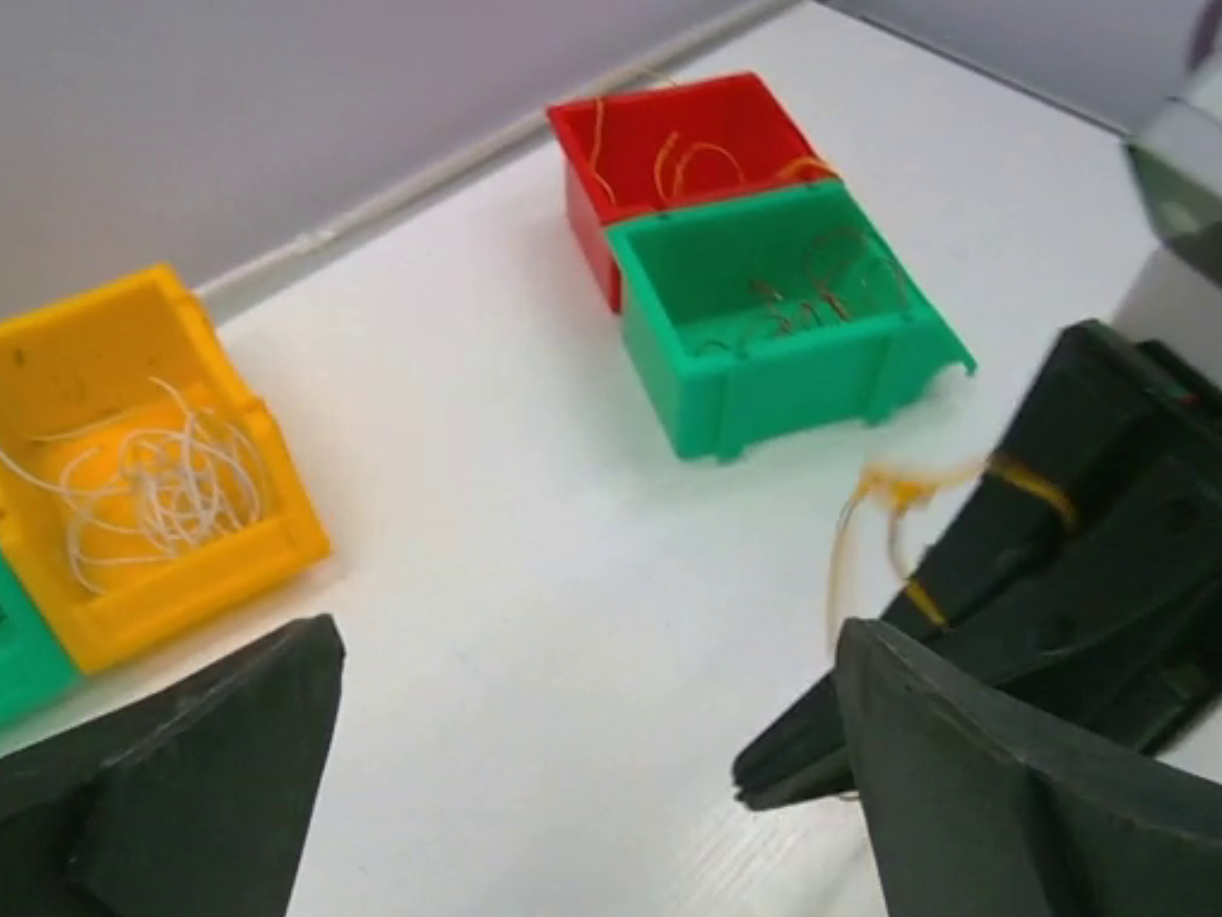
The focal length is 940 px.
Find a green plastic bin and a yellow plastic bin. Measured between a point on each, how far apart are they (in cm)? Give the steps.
Green plastic bin: pixel (749, 352), depth: about 45.4 cm
Yellow plastic bin: pixel (85, 386), depth: about 49.9 cm
Gap across the image: about 34.8 cm
Depth gap = 49.9 - 45.4 = 4.5 cm
Straight-line distance = sqrt(gap across the image^2 + depth gap^2) = sqrt(34.8^2 + 4.5^2) = 35.1 cm
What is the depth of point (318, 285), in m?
0.59
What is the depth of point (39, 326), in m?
0.46
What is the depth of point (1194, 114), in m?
0.16
